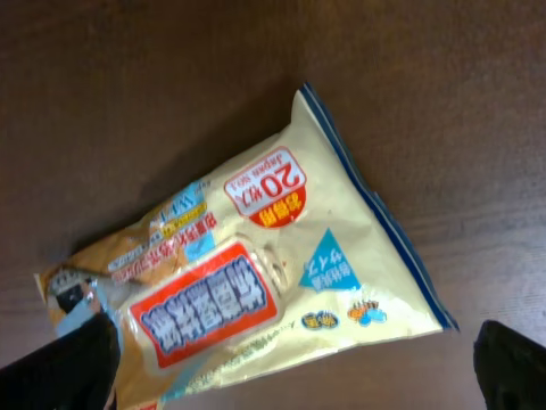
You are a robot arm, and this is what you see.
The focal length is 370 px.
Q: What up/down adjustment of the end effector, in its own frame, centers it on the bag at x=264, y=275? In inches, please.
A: down by 1.6 inches
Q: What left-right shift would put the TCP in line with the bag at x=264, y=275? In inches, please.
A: left by 0.6 inches
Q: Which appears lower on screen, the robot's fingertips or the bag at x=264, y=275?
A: the robot's fingertips
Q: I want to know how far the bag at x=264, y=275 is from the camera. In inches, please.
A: roughly 7.4 inches
